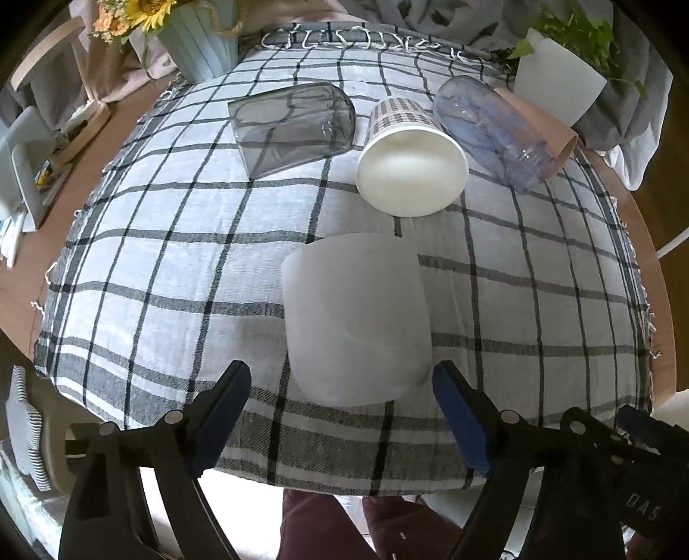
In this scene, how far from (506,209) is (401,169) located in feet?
0.39

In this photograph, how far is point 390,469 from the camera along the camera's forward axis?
5.00 inches

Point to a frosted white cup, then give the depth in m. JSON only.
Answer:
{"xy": [355, 318], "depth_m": 0.099}

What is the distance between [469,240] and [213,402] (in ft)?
0.63

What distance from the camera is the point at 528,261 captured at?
0.18 metres

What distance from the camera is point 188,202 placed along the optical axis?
19.1cm

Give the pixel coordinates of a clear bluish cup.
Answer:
(491, 129)

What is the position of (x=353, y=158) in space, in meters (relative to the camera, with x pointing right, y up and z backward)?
(0.010, 0.116, -0.208)

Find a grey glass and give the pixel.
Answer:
[293, 125]

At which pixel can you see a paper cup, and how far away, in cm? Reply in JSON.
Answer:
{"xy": [409, 159], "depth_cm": 14.4}

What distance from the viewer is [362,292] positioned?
10.0cm

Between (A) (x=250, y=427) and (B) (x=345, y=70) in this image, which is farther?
(B) (x=345, y=70)

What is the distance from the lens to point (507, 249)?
180mm

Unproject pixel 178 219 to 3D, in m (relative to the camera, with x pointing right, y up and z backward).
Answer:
(-0.136, 0.061, -0.185)

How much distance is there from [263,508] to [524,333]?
869 millimetres

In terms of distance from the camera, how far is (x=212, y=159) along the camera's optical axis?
0.21 metres

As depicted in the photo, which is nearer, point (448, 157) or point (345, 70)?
point (448, 157)

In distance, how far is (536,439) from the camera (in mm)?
54

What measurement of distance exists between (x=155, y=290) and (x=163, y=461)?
0.15m

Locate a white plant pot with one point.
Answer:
(555, 86)

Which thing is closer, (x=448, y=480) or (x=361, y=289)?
(x=361, y=289)

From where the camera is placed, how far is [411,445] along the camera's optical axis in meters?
0.13

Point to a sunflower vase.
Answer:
(198,38)
